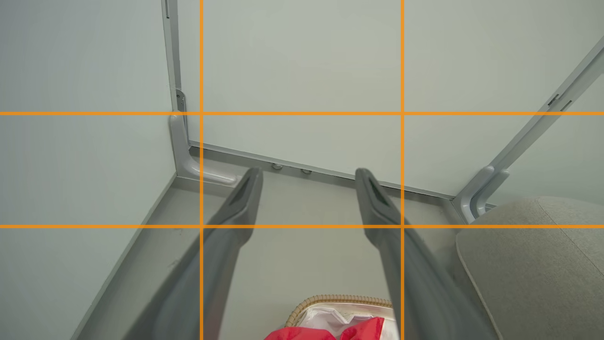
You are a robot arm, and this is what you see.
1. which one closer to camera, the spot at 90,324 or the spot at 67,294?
The spot at 67,294 is nearer the lens.
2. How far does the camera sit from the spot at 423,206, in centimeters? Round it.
Maybe 86cm.
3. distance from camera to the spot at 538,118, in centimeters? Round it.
The spot at 538,118 sits about 62cm away.
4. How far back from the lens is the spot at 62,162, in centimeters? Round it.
Maybe 25cm.
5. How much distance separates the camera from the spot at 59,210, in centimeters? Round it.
That's 25cm.
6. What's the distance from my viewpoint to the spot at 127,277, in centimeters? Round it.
Depth: 46cm.
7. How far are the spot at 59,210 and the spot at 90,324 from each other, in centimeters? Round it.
Roughly 29cm in a straight line.
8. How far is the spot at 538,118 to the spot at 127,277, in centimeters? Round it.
About 110cm apart.
